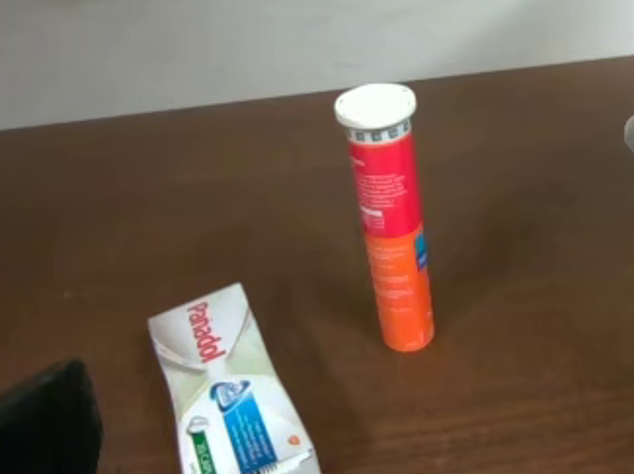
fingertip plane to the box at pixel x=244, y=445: 10.4 centimetres.
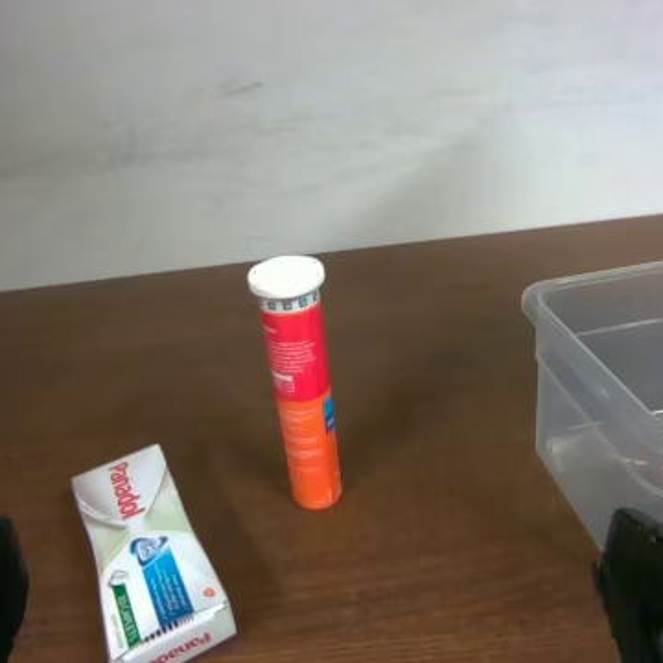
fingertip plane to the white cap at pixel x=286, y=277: 18.0 centimetres.
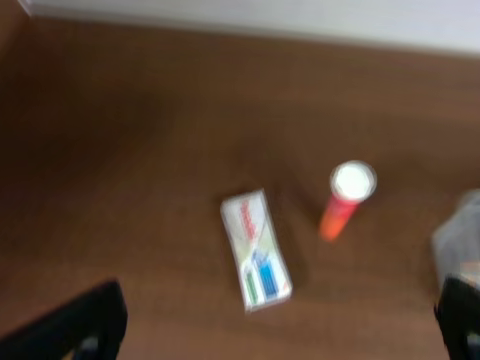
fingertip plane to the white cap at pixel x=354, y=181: 18.6 centimetres.
